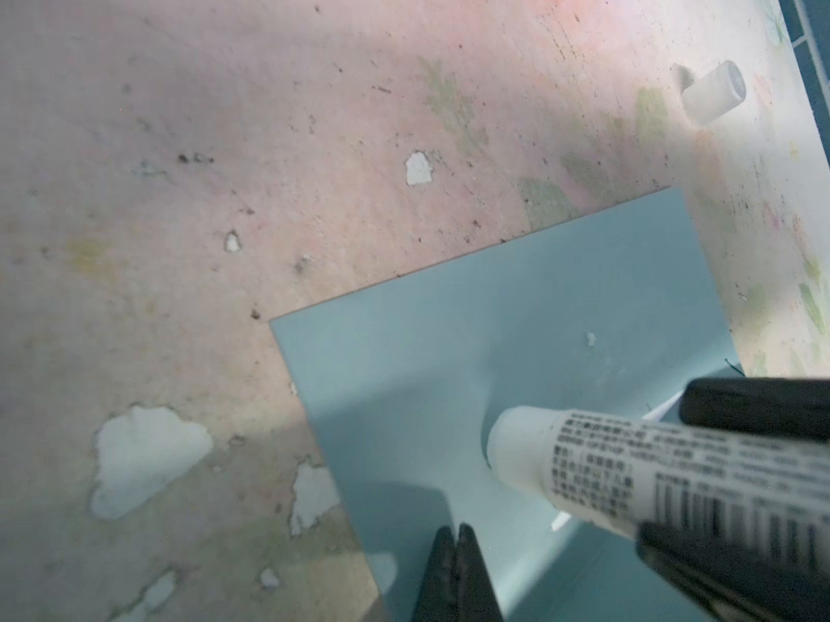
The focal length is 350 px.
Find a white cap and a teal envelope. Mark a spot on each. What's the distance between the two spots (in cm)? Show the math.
White cap: at (713, 98), depth ≈ 21.9 cm
Teal envelope: at (505, 301), depth ≈ 12.3 cm
Difference in the image plane ≈ 19.4 cm
Depth difference = 21.9 - 12.3 = 9.6 cm
Total distance = sqrt(difference in the image plane^2 + depth difference^2) = sqrt(19.4^2 + 9.6^2) = 21.6 cm
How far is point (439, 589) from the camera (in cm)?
7.1
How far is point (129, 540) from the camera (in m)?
0.068
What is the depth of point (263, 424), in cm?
8.2
